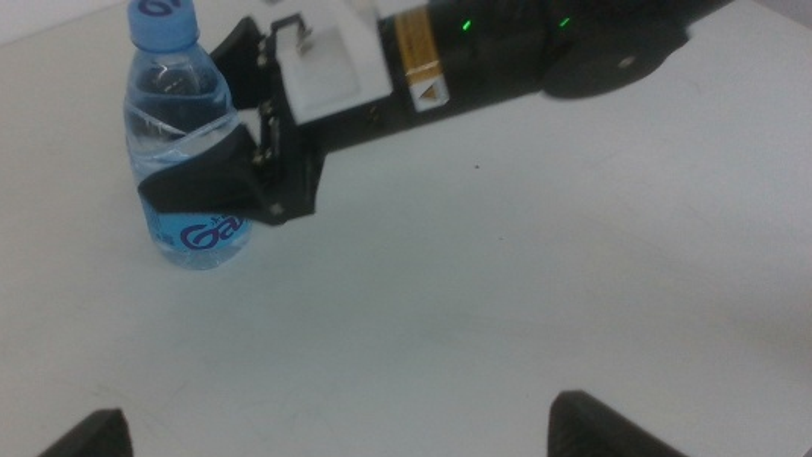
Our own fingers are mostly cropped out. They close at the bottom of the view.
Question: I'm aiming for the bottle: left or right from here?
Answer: Left, that's it.

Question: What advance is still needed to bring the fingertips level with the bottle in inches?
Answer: Roughly 9.6 in ahead of the tips.

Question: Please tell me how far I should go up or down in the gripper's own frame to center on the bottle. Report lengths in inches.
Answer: You need 1.0 in up.

